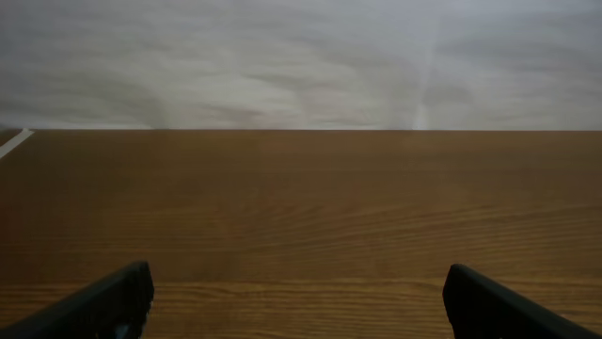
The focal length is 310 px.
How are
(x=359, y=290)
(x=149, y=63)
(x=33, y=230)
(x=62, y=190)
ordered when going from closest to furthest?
(x=359, y=290), (x=33, y=230), (x=62, y=190), (x=149, y=63)

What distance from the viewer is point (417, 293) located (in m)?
0.297

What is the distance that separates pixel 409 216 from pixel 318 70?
0.326 metres

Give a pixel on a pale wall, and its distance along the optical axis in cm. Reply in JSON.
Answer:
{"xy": [301, 56], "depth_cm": 56.7}

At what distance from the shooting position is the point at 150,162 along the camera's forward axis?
0.512 meters

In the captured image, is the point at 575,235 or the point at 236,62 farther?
the point at 236,62

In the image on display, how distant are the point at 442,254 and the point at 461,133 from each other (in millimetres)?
383

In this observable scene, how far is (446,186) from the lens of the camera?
0.459 m

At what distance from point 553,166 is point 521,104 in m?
0.166

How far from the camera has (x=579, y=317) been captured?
274mm

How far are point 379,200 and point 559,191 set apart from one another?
0.277 metres

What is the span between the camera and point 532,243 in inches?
14.06

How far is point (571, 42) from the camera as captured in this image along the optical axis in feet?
1.838

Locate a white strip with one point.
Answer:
(14, 143)

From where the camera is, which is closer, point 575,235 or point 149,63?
point 575,235

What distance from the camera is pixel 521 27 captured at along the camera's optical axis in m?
0.546

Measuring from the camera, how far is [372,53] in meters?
0.566

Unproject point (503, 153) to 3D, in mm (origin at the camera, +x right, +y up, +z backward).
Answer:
(385, 31, -557)

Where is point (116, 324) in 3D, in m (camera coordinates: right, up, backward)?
(-0.050, -0.043, -0.084)
